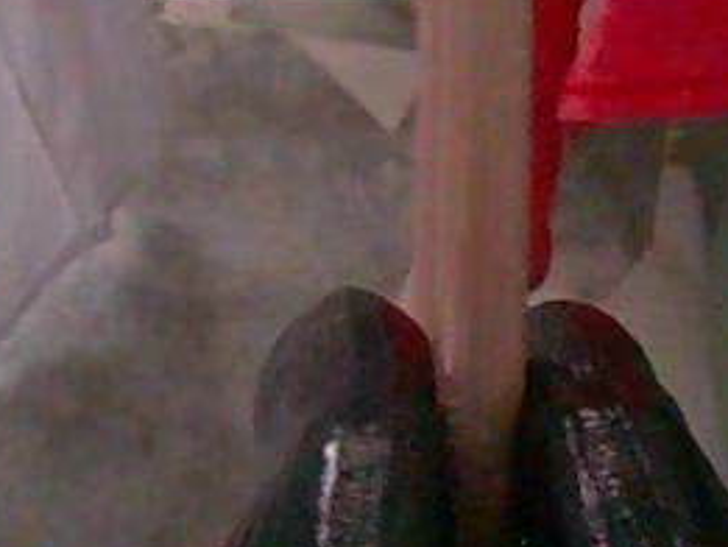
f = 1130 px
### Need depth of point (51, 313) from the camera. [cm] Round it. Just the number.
86

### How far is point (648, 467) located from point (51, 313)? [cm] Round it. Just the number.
83

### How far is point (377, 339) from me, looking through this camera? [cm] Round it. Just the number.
8

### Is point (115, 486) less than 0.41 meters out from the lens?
No.

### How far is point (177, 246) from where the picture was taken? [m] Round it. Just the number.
0.90

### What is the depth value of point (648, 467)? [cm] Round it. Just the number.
7

